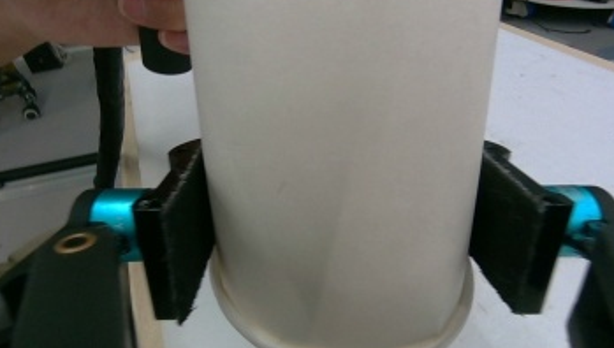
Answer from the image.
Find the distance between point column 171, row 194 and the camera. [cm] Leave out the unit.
8.0
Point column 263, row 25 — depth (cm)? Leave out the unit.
6.3
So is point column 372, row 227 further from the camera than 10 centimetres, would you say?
No.
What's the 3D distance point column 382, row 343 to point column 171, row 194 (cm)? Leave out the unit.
5.6
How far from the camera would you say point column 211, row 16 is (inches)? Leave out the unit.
2.7
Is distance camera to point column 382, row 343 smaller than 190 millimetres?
Yes.
